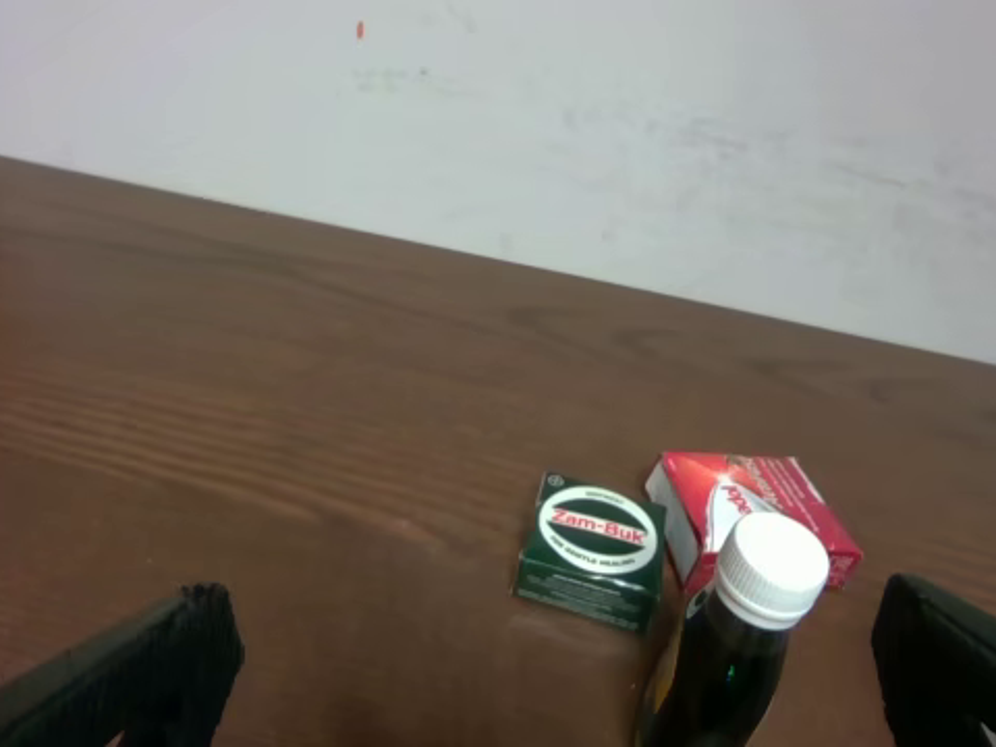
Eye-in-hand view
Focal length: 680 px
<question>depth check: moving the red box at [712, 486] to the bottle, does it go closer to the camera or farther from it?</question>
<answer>closer</answer>
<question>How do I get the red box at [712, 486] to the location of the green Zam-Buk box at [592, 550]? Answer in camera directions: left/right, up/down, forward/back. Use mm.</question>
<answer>63 left, 22 down, 38 back</answer>
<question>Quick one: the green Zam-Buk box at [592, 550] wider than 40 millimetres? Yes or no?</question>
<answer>Yes</answer>
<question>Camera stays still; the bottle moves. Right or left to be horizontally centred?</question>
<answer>left</answer>
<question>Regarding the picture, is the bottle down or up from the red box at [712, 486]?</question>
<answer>down</answer>
